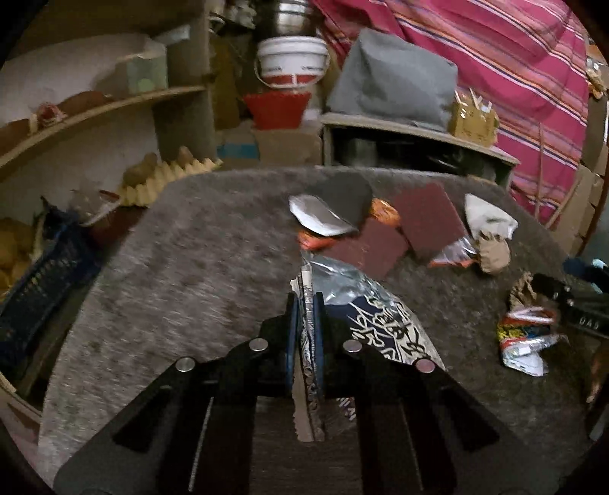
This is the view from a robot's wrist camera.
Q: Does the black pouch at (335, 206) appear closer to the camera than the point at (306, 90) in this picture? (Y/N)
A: Y
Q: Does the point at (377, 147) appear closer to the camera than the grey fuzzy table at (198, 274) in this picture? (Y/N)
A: N
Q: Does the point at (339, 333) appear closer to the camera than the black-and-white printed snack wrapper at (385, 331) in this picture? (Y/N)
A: Y
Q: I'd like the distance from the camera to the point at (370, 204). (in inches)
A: That's 10.2 in.
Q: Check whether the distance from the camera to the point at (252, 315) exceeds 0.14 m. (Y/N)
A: Y
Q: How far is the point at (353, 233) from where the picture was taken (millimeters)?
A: Estimated at 235 mm.
